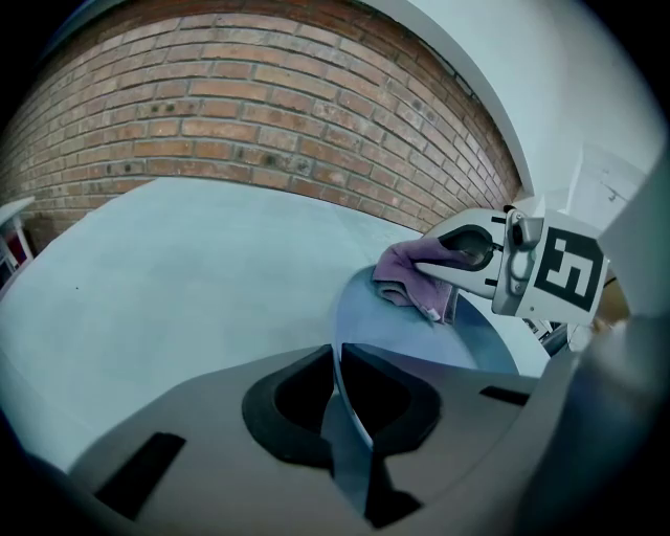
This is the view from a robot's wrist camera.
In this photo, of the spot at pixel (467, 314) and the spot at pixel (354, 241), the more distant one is the spot at pixel (354, 241).
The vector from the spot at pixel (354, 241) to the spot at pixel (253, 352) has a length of 26.4 centimeters.
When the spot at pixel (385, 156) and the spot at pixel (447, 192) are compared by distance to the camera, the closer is the spot at pixel (385, 156).
